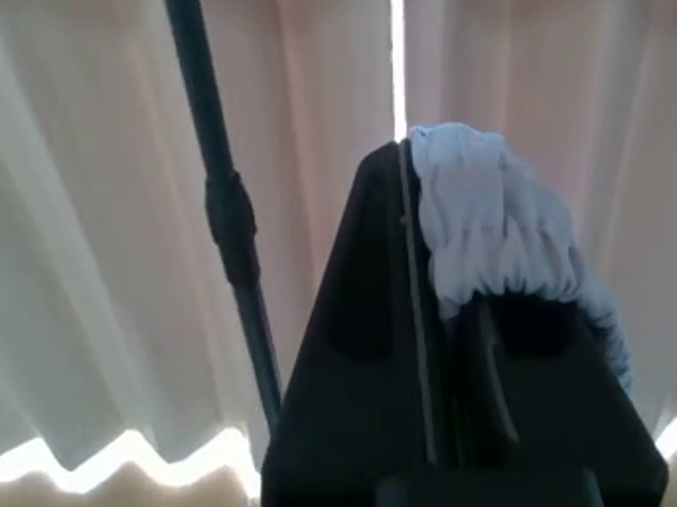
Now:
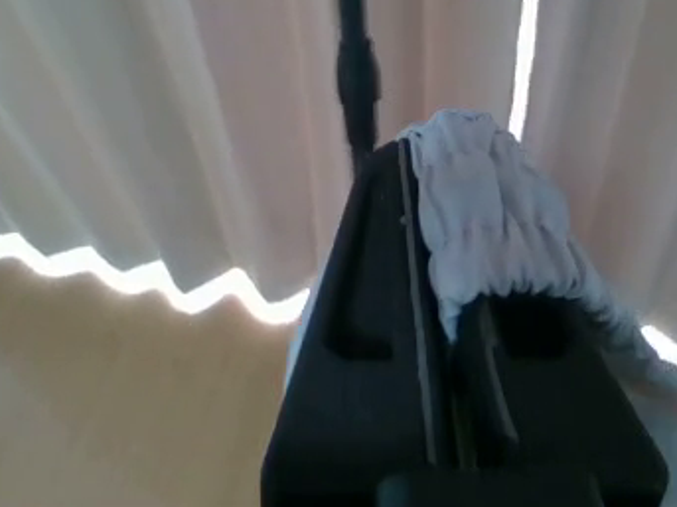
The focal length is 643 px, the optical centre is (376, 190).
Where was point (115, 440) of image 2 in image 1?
out of view
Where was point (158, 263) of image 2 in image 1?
[37, 441]
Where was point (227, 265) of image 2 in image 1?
[119, 428]
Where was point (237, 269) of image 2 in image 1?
[131, 431]
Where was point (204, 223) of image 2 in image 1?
[87, 384]
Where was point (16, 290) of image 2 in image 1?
out of view
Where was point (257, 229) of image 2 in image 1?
[148, 382]
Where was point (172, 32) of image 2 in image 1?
[31, 181]
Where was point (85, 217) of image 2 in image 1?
out of view
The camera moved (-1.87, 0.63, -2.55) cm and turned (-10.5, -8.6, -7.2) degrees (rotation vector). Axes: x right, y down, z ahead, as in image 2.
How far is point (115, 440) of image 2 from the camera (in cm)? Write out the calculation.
Same point in image 1: out of view, so can't triangulate
Depth by eye ≈ 116.2 cm
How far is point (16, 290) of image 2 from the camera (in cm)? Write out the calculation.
Same point in image 1: out of view, so can't triangulate
Depth by eye ≈ 138.0 cm
